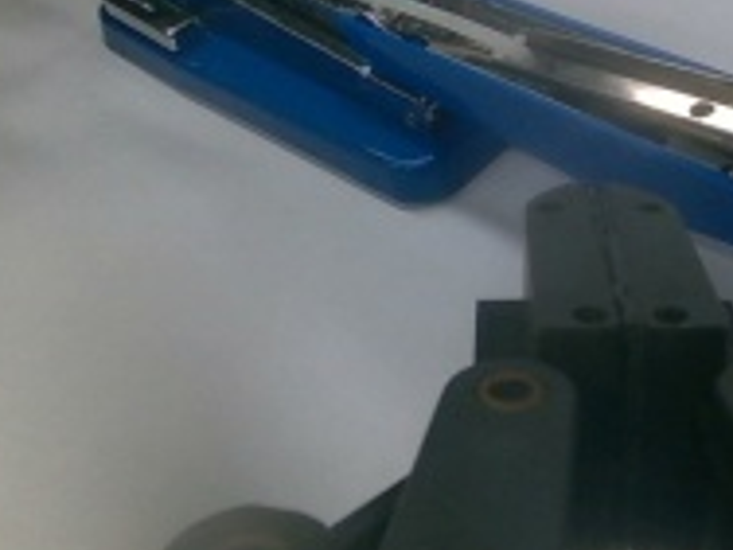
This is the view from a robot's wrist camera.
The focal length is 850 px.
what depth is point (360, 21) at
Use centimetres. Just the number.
17.6
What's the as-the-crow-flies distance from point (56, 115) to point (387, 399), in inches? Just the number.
5.2
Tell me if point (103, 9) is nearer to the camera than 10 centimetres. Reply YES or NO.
NO
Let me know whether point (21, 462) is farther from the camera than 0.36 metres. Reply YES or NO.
NO
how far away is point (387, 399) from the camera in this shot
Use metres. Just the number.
0.154
